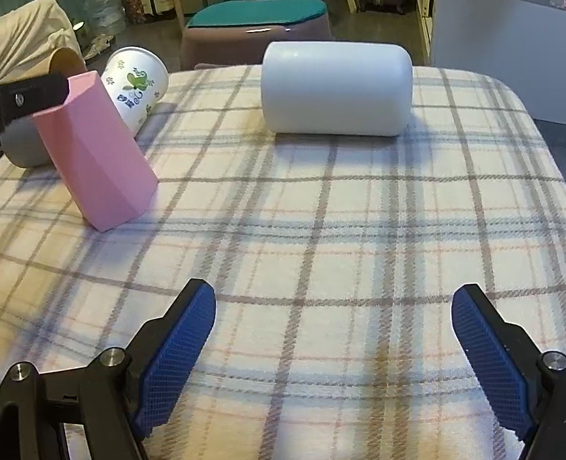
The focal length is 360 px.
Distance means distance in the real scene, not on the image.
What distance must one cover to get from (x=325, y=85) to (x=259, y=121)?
0.09m

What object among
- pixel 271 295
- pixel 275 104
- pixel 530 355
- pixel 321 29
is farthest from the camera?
pixel 321 29

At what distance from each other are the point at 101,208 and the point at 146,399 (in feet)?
0.61

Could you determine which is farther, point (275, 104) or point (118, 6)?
point (118, 6)

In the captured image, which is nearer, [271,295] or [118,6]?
[271,295]

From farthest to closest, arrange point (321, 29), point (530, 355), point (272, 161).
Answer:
point (321, 29)
point (272, 161)
point (530, 355)

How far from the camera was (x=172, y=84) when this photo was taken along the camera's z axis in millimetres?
368

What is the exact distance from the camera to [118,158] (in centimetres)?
21.6

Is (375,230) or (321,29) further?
(321,29)

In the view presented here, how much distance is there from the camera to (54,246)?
0.767 ft

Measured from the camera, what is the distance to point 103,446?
54 mm

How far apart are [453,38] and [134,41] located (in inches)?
83.96

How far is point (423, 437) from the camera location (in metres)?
0.13

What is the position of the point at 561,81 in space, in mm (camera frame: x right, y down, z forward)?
(949, -495, 877)

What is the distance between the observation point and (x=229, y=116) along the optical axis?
30.7 cm

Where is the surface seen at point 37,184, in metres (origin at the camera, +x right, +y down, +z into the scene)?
(-0.244, -0.035, 0.290)

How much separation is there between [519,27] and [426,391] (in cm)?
116.2

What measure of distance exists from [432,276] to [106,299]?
7.48 inches

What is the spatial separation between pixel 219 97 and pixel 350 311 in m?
0.25

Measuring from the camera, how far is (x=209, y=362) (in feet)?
0.55

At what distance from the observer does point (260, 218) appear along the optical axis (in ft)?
0.73

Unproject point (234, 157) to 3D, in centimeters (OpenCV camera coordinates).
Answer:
(-3.7, -5.5, 26.8)

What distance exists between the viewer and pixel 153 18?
2.37m
